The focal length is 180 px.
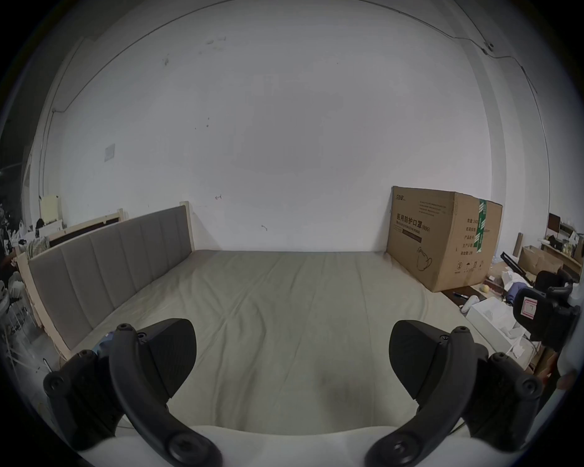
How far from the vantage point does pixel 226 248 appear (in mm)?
1282

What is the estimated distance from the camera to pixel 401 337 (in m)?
0.067

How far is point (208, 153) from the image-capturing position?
1.101 metres

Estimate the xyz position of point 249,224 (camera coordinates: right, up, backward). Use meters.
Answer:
(-0.302, 0.065, -1.229)

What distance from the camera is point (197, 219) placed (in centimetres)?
122.7

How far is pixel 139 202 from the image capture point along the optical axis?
3.908 feet

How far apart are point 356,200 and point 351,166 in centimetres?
23.8

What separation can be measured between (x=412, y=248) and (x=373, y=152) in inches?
27.22

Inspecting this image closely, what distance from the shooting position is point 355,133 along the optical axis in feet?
3.408

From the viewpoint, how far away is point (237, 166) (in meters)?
1.127

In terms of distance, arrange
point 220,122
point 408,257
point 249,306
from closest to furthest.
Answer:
point 249,306 < point 408,257 < point 220,122

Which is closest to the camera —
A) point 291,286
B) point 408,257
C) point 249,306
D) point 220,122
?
point 249,306

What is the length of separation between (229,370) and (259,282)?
0.484m

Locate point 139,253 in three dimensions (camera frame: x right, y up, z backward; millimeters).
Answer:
(-773, -100, -676)

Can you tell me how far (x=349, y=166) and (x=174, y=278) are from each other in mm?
1278

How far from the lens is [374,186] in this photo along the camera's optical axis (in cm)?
113.3

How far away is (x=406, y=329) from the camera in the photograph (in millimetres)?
66

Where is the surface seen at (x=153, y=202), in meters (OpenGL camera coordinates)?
(-1.177, 0.270, -1.193)

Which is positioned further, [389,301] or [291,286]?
[291,286]

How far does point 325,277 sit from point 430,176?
3.803ft

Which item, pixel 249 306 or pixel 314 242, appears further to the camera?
pixel 314 242

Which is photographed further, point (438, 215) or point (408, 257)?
point (408, 257)

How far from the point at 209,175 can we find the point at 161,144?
571 mm
